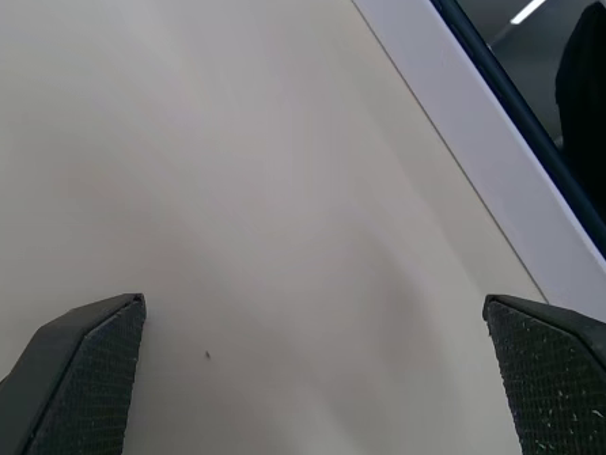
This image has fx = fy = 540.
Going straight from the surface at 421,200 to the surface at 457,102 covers one inch.
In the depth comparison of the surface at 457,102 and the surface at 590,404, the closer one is the surface at 590,404.
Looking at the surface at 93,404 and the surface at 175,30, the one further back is the surface at 175,30.
